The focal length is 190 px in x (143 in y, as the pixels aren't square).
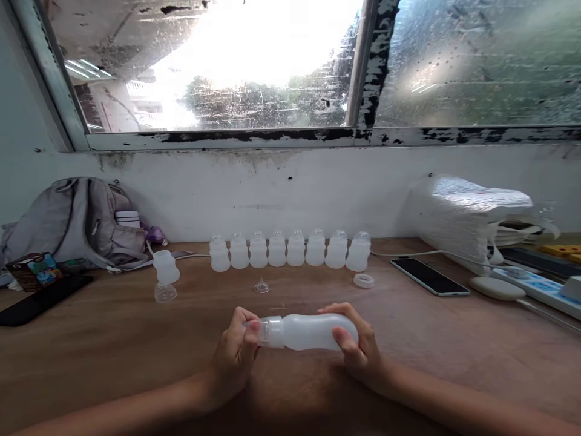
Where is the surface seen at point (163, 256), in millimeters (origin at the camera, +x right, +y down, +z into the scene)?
(-298, 120, 405)

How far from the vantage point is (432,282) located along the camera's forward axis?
0.526m

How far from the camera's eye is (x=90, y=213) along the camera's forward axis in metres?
0.480

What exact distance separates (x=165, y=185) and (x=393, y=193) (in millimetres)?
780

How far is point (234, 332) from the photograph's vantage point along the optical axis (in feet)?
0.776

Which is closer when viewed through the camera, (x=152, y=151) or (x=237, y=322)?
(x=237, y=322)

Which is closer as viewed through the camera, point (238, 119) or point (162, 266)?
point (162, 266)

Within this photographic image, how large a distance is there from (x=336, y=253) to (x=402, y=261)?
0.674 ft

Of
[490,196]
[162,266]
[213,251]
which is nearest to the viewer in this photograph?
[162,266]

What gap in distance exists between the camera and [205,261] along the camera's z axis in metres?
0.544

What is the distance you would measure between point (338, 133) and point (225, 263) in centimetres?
62.5

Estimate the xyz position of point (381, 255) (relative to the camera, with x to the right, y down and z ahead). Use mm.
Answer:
(271, 155, 652)

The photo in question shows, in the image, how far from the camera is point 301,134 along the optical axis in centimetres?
62.1

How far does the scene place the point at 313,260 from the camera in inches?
22.15

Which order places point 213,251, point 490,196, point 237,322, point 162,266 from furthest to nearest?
1. point 490,196
2. point 213,251
3. point 162,266
4. point 237,322

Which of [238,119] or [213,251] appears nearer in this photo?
[213,251]

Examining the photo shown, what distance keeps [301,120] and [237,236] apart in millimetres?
514

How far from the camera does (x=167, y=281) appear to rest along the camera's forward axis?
0.393 m

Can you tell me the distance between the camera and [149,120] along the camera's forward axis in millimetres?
6661

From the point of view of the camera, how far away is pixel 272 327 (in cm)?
24.3

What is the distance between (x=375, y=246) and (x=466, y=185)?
0.335m

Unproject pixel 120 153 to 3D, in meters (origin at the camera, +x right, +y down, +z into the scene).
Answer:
(-0.525, -0.263, 0.512)

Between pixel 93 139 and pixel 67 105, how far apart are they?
118 mm
